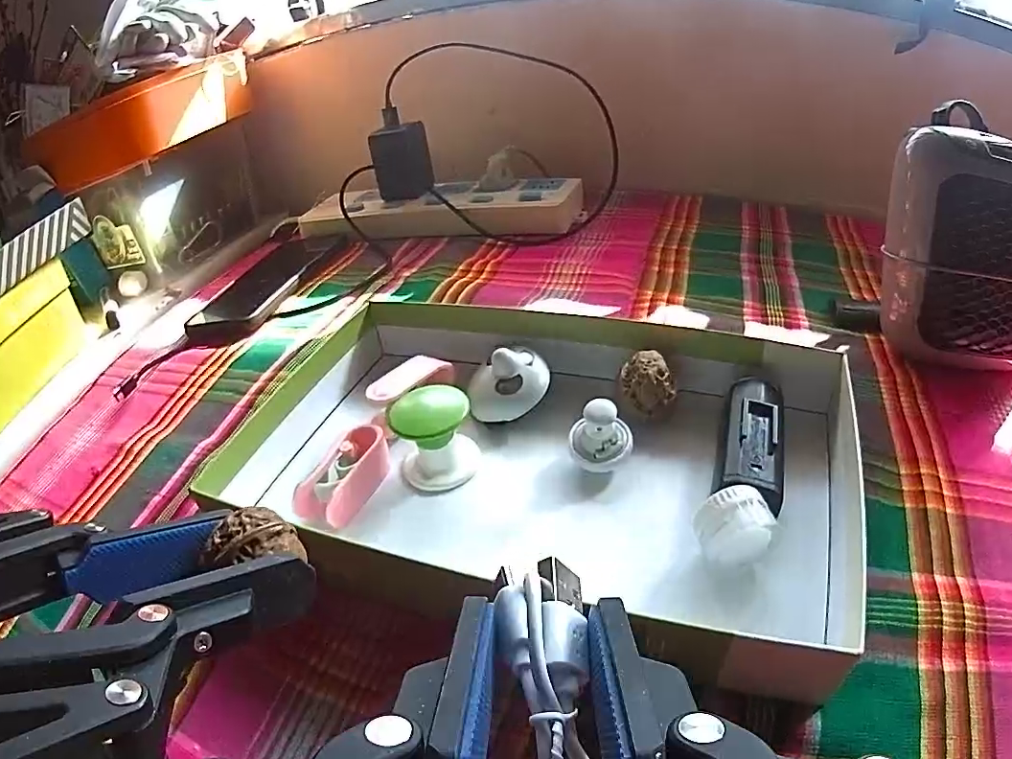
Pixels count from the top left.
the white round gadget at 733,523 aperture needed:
2.6 cm
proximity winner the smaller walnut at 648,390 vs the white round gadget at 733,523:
the white round gadget
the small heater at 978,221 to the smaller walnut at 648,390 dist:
19.4 cm
